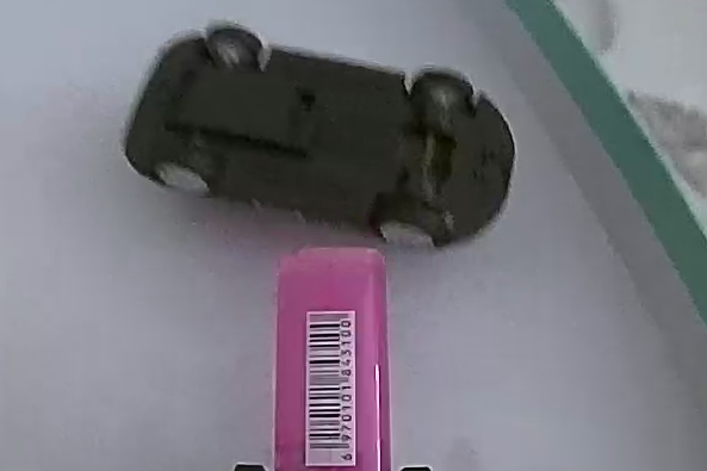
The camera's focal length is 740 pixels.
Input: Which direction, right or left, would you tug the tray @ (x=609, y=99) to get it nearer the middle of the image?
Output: left
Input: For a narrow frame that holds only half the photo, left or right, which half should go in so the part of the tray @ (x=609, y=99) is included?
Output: right
